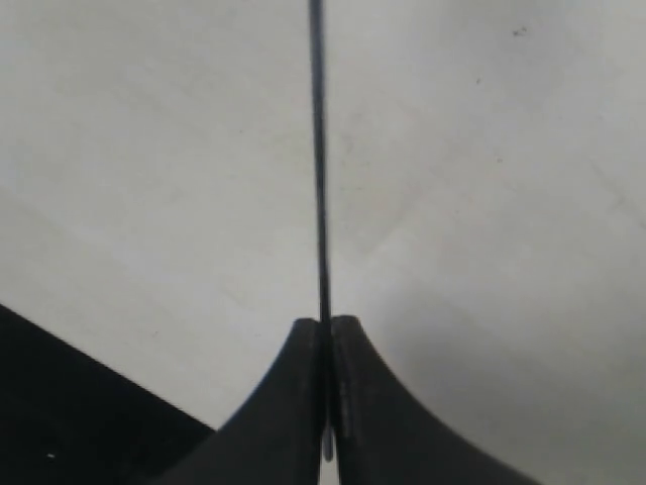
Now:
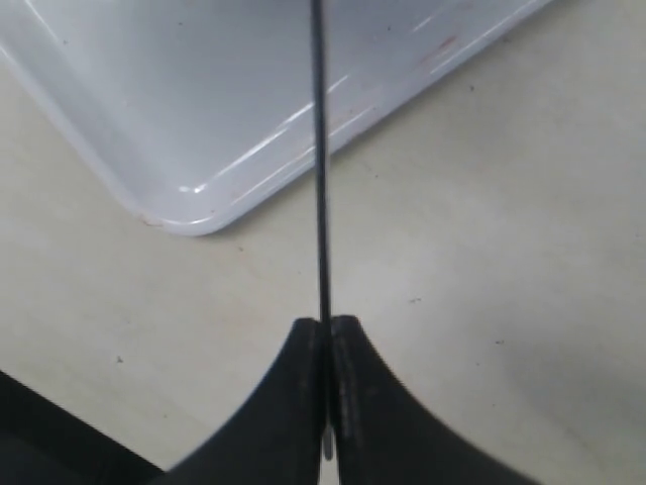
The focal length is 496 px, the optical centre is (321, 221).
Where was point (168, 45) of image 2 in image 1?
out of view
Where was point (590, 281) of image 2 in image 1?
out of view
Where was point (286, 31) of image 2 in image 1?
out of view
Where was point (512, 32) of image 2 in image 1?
out of view
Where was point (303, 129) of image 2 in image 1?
out of view
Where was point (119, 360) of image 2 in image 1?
out of view
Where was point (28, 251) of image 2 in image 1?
out of view
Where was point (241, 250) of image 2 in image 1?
out of view
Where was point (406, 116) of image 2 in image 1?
out of view
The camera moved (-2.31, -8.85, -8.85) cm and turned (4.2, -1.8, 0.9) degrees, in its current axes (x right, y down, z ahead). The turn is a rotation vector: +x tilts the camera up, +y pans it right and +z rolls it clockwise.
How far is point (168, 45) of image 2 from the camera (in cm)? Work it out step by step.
In image 1: out of view, so can't triangulate
Depth by eye ≈ 19.1 cm
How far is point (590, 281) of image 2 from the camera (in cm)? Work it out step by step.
In image 1: out of view, so can't triangulate
Depth by eye ≈ 19.7 cm
